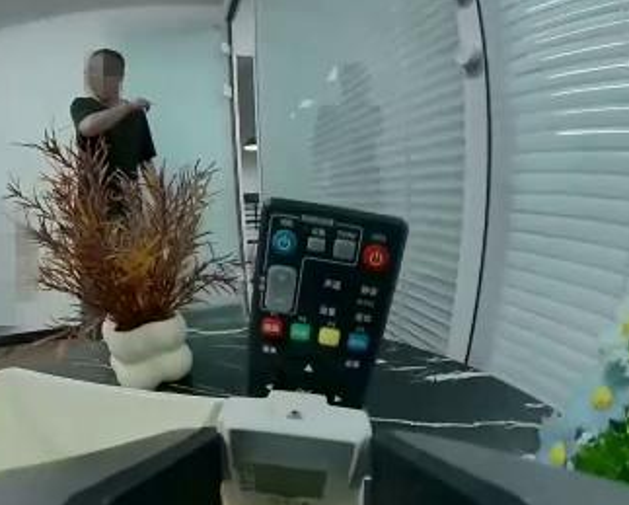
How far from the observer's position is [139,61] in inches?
68.64

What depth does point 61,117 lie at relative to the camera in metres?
1.603

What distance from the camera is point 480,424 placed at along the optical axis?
24.0cm

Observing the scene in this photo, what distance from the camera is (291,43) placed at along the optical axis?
834mm

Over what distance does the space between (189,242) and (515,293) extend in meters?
0.365

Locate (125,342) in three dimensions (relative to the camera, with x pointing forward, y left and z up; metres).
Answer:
(0.266, 0.199, -0.091)

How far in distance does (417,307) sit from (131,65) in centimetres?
239.2

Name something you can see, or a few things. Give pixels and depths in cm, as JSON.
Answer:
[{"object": "white remote", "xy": [293, 466], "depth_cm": 7.7}]

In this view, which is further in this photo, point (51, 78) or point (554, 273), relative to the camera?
point (51, 78)

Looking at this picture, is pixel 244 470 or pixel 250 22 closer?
pixel 244 470

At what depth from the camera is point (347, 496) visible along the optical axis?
0.258 feet

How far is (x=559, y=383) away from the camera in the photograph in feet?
0.833

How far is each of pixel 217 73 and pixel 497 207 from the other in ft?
7.407

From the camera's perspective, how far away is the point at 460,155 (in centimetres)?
35.9

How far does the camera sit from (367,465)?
0.256 feet

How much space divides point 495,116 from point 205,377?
459mm

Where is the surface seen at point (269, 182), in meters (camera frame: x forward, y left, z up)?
(1.194, 0.180, 0.288)

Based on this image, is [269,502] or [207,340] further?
[207,340]
